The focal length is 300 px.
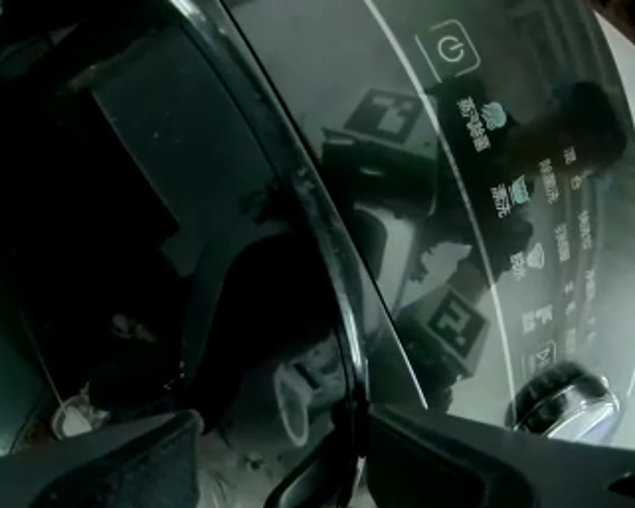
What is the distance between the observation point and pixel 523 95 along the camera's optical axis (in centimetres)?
9.0

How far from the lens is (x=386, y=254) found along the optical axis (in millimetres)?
110

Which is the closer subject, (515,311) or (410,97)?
(410,97)

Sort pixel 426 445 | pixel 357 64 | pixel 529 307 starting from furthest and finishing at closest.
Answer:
pixel 529 307, pixel 357 64, pixel 426 445

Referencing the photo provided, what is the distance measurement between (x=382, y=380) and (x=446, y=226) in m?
0.07

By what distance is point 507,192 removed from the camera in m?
0.10

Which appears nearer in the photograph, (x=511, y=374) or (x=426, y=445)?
(x=426, y=445)

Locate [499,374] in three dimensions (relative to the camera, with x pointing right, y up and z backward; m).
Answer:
(0.086, -0.055, -0.125)

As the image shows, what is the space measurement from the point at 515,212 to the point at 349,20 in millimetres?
88

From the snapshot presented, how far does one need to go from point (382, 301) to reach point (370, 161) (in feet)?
0.17

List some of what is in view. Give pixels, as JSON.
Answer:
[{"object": "door", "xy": [119, 161]}]

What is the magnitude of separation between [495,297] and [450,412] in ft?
0.21

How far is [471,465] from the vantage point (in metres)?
0.05

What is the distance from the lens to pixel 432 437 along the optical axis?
0.06 metres

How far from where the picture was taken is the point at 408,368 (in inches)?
4.94

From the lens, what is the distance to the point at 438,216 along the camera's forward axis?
0.10 meters

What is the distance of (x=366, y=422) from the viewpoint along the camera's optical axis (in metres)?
0.08

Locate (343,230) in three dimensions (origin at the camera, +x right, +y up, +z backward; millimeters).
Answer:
(9, 9, -108)
